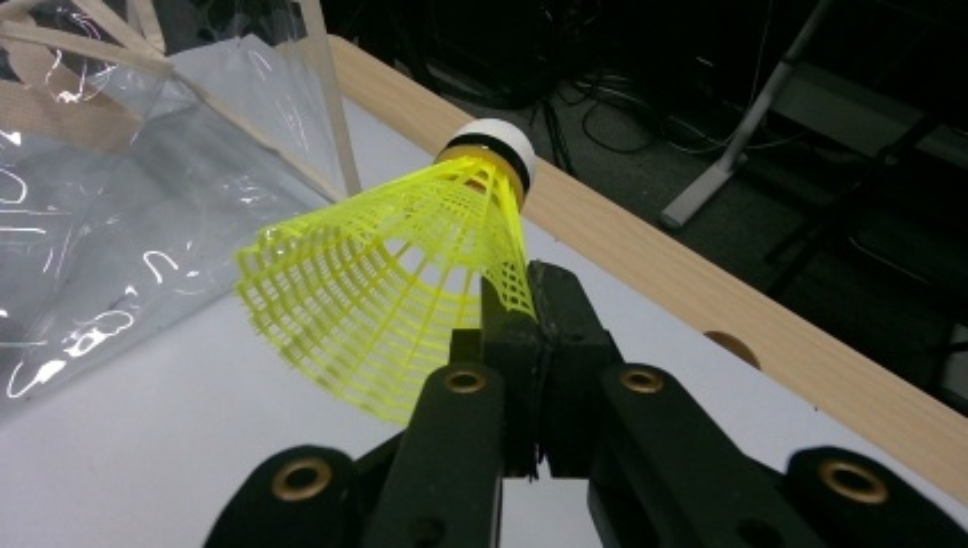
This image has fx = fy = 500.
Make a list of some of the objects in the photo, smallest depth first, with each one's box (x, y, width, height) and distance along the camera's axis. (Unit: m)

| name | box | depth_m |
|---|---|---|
| clear plastic bag | [0, 0, 352, 418] | 0.362 |
| grey metal table leg | [660, 0, 173, 231] | 1.527 |
| black cable | [539, 96, 39, 82] | 1.575 |

